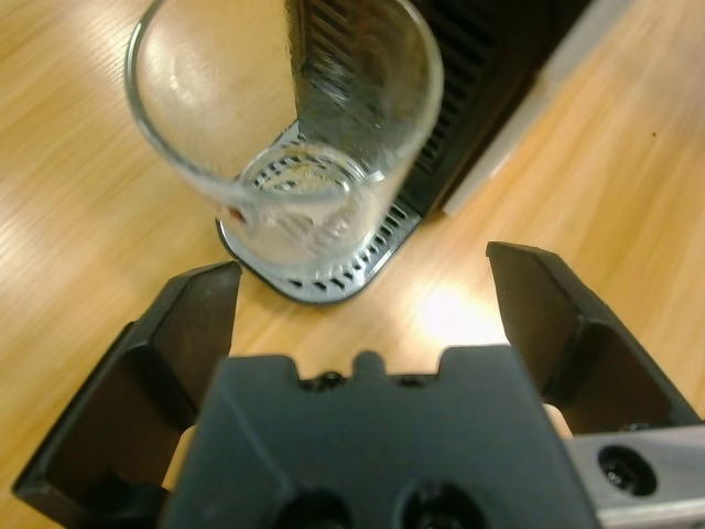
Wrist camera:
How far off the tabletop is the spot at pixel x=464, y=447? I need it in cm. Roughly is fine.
Roughly 12 centimetres
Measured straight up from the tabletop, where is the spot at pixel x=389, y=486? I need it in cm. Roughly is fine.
Roughly 13 centimetres
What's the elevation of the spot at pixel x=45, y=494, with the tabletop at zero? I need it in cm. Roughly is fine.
Roughly 11 centimetres
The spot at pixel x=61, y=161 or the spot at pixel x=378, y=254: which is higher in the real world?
The spot at pixel x=378, y=254
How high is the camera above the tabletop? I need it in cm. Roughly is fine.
Roughly 17 centimetres
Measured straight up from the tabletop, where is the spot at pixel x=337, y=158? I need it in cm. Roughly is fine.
Roughly 3 centimetres
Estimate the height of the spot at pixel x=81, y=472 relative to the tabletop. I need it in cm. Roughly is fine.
Roughly 10 centimetres
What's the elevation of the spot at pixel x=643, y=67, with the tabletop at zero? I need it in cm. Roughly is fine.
Roughly 0 centimetres
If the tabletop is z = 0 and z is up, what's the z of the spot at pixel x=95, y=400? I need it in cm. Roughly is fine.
Roughly 10 centimetres
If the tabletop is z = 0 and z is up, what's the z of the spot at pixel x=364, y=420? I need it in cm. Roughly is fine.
Roughly 12 centimetres
